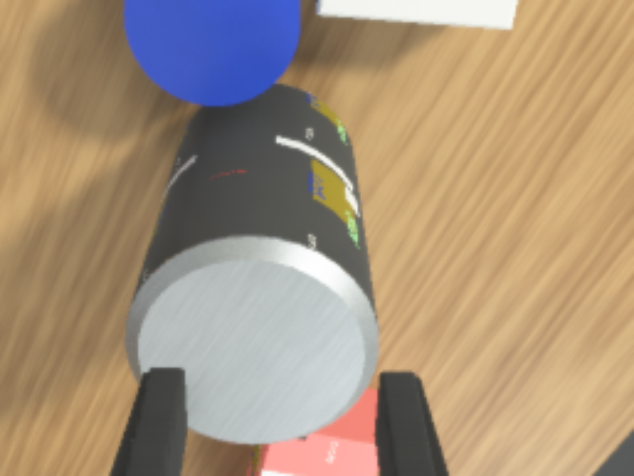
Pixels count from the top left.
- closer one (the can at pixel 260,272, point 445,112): the can at pixel 260,272
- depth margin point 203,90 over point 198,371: 4.5 centimetres
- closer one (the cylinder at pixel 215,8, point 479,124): the cylinder at pixel 215,8
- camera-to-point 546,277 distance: 35.7 centimetres
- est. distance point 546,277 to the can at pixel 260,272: 18.1 centimetres
